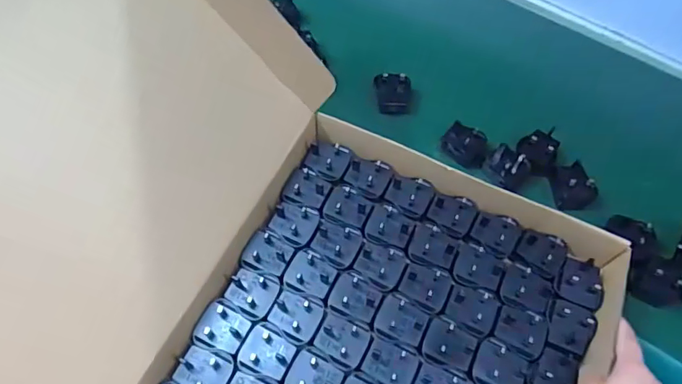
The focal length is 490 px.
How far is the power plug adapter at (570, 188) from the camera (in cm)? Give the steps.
Edges: (568, 165), (580, 210)
True size ≈ 5.5 cm
Size in pixels = √((580 − 568)² + (210 − 165)²) = 47 px
Depth = focal length × true size ÷ size in pixels = 490 × 5.5 ÷ 47 = 57.3 cm
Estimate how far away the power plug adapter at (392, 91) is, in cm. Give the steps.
Edges: (392, 73), (392, 115)
True size ≈ 5.5 cm
Size in pixels = 115 − 73 = 42 px
Depth = focal length × true size ÷ size in pixels = 490 × 5.5 ÷ 42 = 64.2 cm
